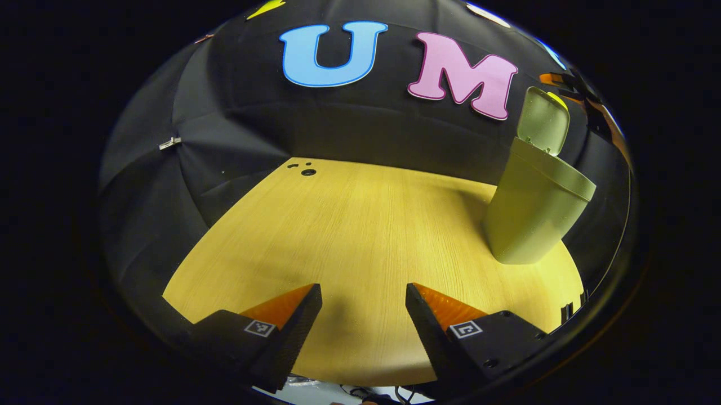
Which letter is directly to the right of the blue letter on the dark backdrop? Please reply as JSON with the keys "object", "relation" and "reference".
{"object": "pink letter M", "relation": "right of", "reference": "blue letter U"}
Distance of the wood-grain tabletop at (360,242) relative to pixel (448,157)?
Estimated: 0.486 m.
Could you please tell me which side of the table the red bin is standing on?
The bin is pale green, not red; it's on the right.
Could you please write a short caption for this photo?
Gripper facing a bin on a table
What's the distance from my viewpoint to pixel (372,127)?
I'd estimate 0.547 m.
